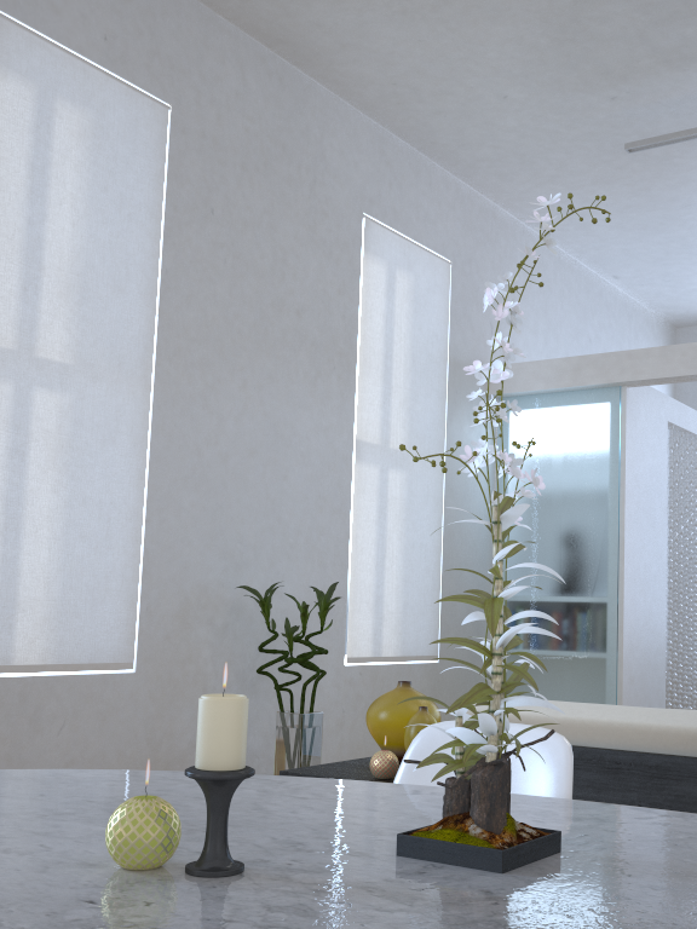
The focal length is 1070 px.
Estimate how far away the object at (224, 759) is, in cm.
91.9
